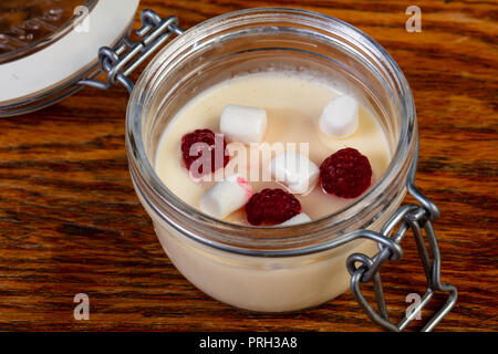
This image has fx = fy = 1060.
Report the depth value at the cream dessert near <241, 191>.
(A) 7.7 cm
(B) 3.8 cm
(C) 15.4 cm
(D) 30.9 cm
D
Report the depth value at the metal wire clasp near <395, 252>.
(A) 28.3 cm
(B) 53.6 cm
A
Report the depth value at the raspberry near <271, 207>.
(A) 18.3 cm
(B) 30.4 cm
B
